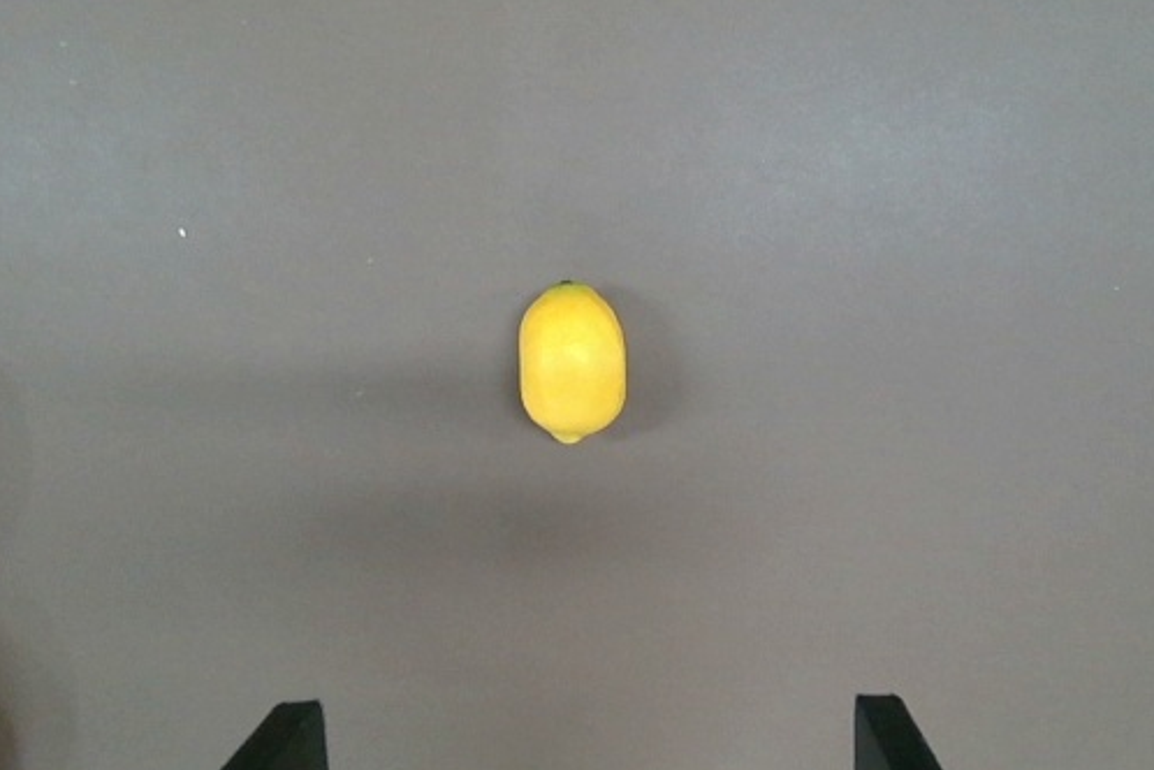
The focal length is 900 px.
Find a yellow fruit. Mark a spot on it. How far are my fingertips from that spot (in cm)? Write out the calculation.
Where the fingertips would meet: pixel (591, 713), depth ≈ 16.4 cm
Yellow fruit: pixel (568, 325), depth ≈ 48.2 cm
Forward = object depth - fingertip depth = 48.2 - 16.4 = 31.8 cm
Right of the fingertips ≈ -3.3 cm
Down from the fingertips ≈ -9.2 cm
Straight-line distance = √(forward² + right² + down²) = √(31.8² + (-3.3)² + (-9.2)²) = 33.3 cm
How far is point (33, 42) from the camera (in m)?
0.532
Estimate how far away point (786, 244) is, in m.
0.526
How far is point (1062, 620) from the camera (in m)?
0.554
